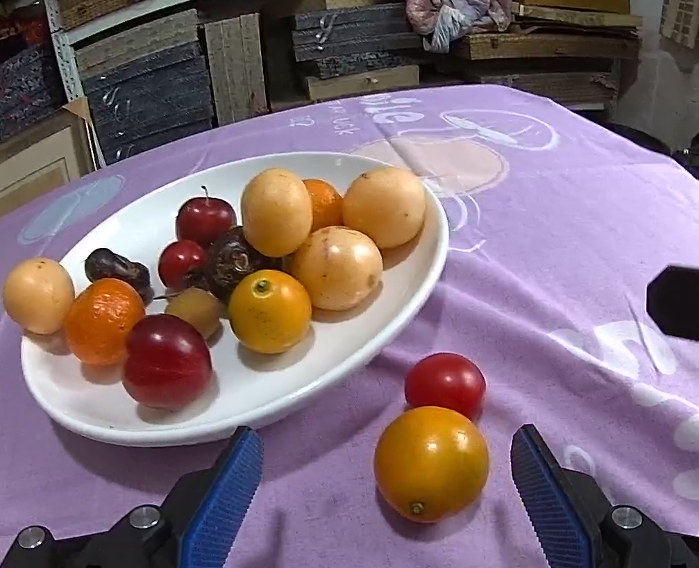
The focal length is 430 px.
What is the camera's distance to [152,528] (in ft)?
0.221

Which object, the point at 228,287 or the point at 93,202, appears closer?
the point at 228,287

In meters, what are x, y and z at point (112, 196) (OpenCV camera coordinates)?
(-0.285, -0.109, 0.448)

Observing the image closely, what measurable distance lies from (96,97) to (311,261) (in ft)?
4.258

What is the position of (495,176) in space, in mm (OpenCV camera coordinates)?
(123, -95, 345)

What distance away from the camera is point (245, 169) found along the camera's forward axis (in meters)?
0.333

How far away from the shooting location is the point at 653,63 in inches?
45.11

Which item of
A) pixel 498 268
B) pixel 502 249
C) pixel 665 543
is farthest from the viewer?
pixel 502 249

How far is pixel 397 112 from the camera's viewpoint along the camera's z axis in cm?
52.8

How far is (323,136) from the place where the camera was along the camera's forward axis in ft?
1.552

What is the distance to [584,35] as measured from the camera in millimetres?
1117

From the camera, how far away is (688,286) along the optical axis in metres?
0.079

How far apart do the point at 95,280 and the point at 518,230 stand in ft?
0.885

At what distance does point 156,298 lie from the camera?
24.8 cm

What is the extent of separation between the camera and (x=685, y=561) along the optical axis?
0.166 ft

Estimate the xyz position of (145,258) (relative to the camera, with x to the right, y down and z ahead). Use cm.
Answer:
(-14.7, -2.0, 28.4)

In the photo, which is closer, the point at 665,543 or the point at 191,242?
the point at 665,543

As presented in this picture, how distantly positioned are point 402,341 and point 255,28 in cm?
124.2

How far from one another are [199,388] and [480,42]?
50.12 inches

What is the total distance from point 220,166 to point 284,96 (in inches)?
43.33

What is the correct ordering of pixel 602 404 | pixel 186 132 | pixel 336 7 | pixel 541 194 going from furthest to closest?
pixel 186 132
pixel 336 7
pixel 541 194
pixel 602 404

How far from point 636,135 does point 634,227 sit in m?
1.431

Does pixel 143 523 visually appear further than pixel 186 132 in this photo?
No
